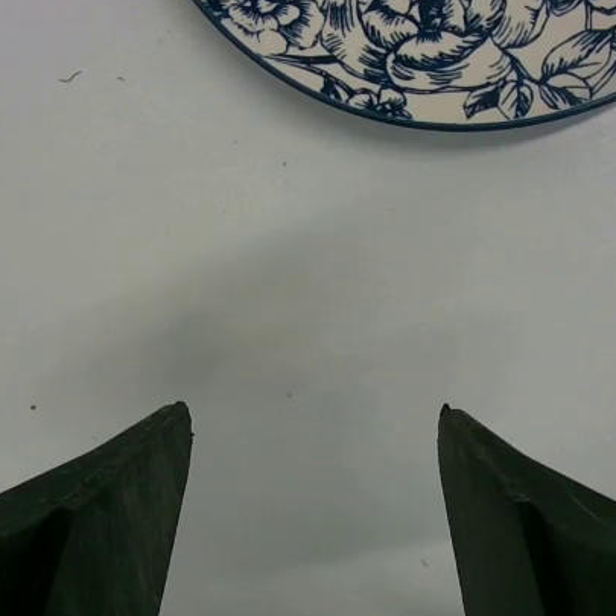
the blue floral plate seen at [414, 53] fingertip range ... 4.5 inches
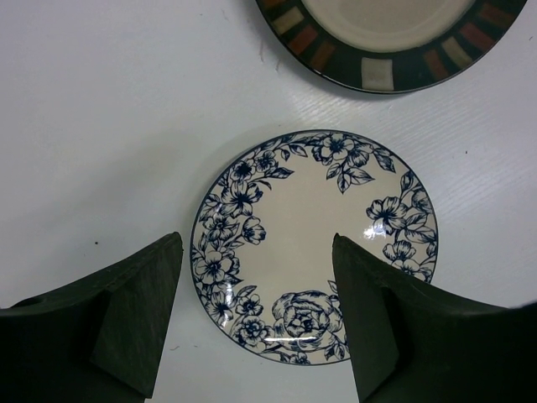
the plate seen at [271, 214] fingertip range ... 5.6 inches
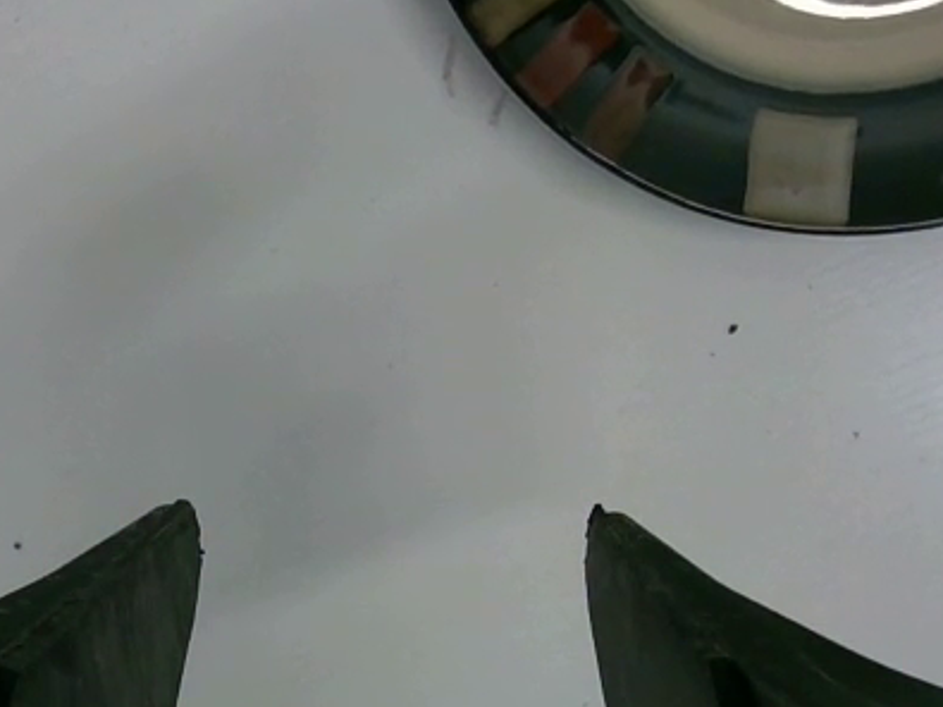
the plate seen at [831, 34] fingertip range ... 6.7 inches
